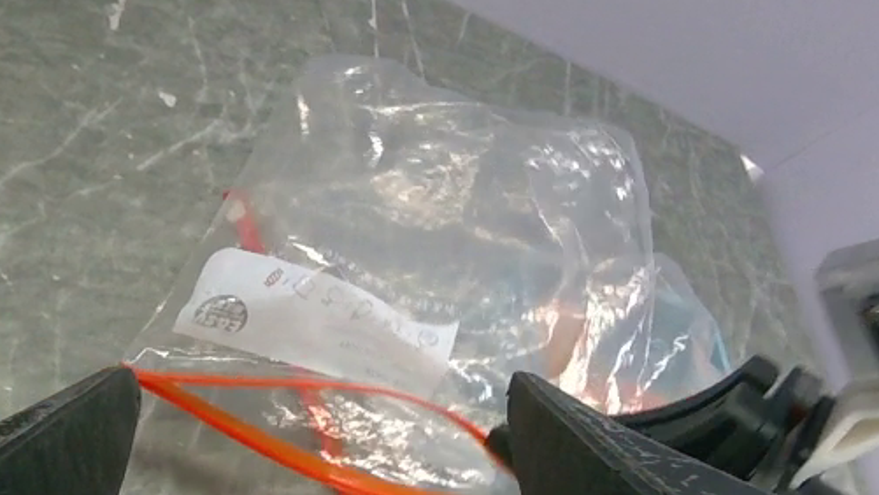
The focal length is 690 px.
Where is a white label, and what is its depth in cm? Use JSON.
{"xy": [262, 306], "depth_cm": 34.5}
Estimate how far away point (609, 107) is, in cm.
81.0
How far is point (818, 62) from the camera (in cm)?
81.0
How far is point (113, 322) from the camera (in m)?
0.394
